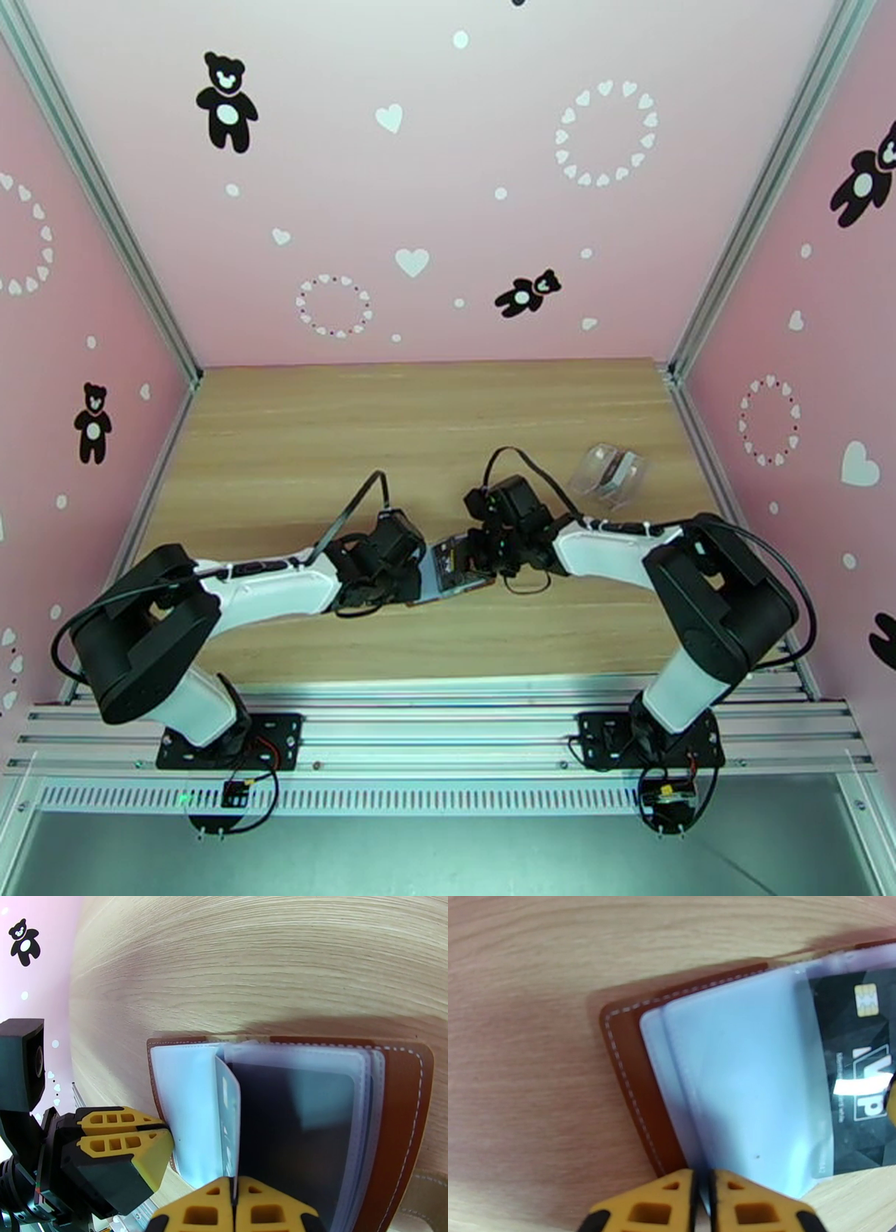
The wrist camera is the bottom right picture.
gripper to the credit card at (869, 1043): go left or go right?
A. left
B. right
B. right
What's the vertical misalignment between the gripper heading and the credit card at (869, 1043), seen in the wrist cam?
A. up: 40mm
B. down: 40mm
A. up: 40mm
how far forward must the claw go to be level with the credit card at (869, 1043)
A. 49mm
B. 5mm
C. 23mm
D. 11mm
C. 23mm
